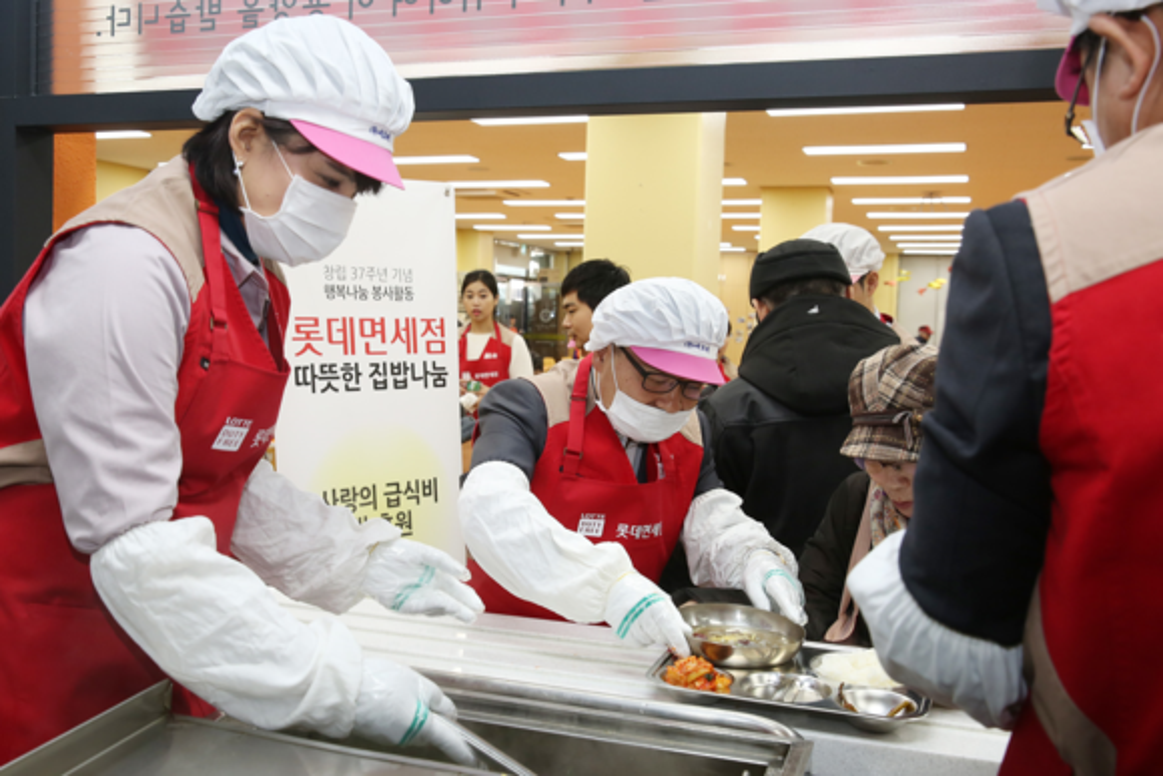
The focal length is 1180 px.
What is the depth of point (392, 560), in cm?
161.4
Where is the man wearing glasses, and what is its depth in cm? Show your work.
Location: (616, 480)
Opposite edges: (596, 620), (644, 283)
Apparent span = sqrt((644 - 596)**2 + (620 - 283)**2) = 340 px
True span ~ 57.3 cm
Distance from the camera = focal length * true span / apparent span = 1180 * 57.3 / 340 = 198.9 cm
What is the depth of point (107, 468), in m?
1.195
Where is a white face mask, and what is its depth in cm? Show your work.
Location: (1137, 103)
Opposite edges: (1095, 155), (1155, 27)
Apparent span = sqrt((1155 - 1095)**2 + (155 - 27)**2) = 141 px
True span ~ 12.3 cm
Distance from the camera = focal length * true span / apparent span = 1180 * 12.3 / 141 = 102.9 cm
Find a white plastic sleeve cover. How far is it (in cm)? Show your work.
Location: (227, 630)
Opposite edges: (105, 546), (353, 718)
Apparent span = sqrt((353 - 105)**2 + (718 - 546)**2) = 302 px
True span ~ 31.3 cm
Distance from the camera = focal length * true span / apparent span = 1180 * 31.3 / 302 = 122.3 cm
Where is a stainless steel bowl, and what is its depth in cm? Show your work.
Location: (742, 620)
Opposite edges: (682, 618), (801, 644)
Apparent span = sqrt((801 - 682)**2 + (644 - 618)**2) = 122 px
True span ~ 17.5 cm
Distance from the camera = focal length * true span / apparent span = 1180 * 17.5 / 122 = 169.3 cm
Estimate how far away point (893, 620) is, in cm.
97.9
